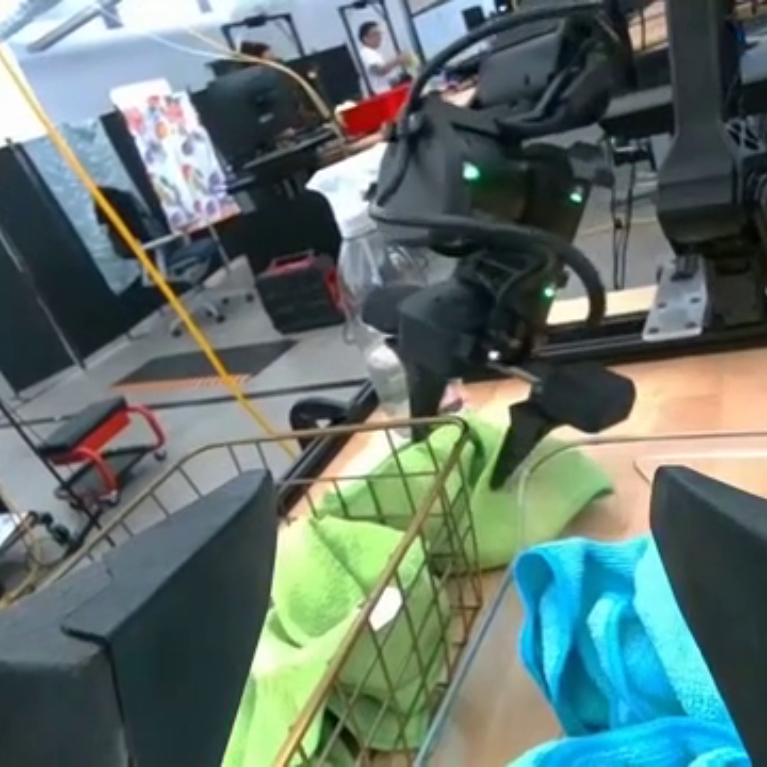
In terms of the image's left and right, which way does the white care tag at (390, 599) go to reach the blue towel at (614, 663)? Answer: right
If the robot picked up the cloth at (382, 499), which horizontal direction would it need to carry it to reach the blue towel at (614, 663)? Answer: right
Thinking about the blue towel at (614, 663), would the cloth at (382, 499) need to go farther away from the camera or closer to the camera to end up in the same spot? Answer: closer
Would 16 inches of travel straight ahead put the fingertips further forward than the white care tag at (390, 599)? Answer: yes
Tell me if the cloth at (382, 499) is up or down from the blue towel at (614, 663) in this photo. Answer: up
